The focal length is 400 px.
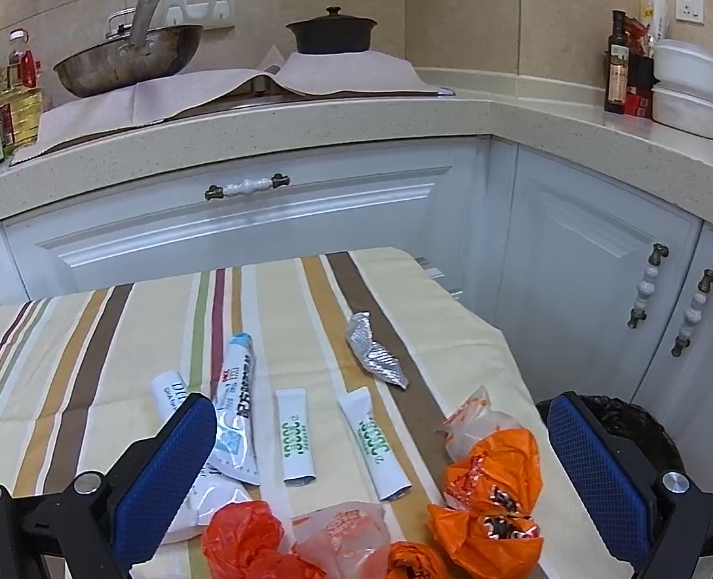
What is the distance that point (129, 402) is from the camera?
29.7 centimetres

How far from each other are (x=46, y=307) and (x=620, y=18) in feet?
3.724

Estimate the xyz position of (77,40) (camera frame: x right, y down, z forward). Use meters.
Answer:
(-0.734, -0.631, 0.706)

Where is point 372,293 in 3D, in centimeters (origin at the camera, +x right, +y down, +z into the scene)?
(1.7, 0.4, 43.3)

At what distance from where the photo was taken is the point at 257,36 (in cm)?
89.0

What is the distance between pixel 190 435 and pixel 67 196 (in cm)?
52.2

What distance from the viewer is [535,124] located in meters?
0.517

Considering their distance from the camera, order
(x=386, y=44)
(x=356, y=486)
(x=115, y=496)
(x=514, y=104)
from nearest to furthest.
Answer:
(x=115, y=496) → (x=356, y=486) → (x=514, y=104) → (x=386, y=44)

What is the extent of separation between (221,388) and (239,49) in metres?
0.952

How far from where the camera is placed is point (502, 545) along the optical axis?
0.525 ft

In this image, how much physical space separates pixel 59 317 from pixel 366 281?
390mm

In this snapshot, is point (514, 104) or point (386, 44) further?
point (386, 44)

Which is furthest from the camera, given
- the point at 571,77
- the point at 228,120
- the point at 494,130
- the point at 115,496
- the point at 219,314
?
the point at 571,77

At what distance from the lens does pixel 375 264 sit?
0.491 m

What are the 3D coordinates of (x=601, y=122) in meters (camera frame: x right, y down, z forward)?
(0.343, -0.237, 0.460)

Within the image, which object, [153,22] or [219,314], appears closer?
[219,314]

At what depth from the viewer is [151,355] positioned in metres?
0.350

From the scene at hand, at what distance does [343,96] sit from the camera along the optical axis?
0.552 meters

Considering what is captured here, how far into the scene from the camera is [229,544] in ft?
0.546

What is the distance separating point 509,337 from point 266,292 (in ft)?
1.659

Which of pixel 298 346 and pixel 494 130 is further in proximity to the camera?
pixel 494 130

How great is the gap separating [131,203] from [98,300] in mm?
141

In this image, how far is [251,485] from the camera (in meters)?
0.235
